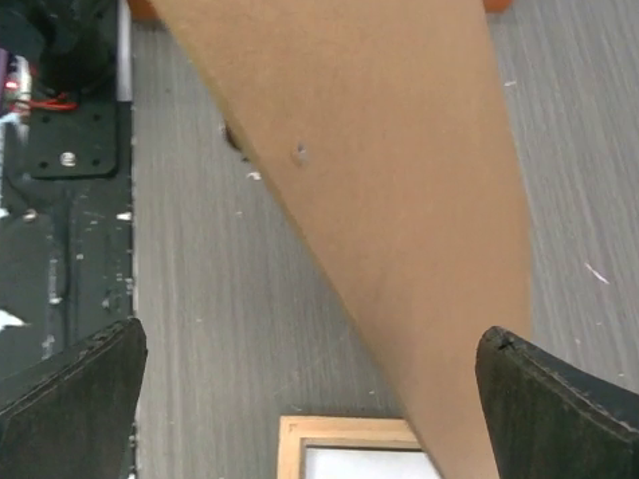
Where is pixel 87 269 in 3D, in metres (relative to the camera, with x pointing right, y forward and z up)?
(-0.178, 0.443, -0.023)

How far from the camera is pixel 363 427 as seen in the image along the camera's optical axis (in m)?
0.41

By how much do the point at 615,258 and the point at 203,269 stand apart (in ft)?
1.11

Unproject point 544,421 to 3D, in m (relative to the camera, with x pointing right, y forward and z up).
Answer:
(0.041, 0.103, -0.033)

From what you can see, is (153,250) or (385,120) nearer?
(385,120)

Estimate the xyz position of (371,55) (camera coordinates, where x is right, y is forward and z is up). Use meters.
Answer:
(0.013, 0.153, 0.047)

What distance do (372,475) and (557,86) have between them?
379mm

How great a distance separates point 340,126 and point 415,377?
74 mm

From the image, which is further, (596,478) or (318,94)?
(318,94)

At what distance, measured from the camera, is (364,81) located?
5.72 inches

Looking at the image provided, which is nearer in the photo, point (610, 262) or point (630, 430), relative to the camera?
point (630, 430)

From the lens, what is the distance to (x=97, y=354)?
0.12 m

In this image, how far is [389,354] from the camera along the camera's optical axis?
0.15 m

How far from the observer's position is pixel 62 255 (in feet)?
1.46

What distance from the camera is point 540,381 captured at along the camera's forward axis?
105 millimetres

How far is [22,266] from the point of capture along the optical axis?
437 millimetres

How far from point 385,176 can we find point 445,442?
86 millimetres

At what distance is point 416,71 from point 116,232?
0.33m

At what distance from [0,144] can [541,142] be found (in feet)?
1.49

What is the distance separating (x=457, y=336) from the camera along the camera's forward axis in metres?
0.20

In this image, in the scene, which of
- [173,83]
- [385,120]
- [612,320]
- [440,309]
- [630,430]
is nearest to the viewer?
[630,430]

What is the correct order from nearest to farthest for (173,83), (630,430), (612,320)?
(630,430), (612,320), (173,83)

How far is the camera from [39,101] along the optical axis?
18.70 inches
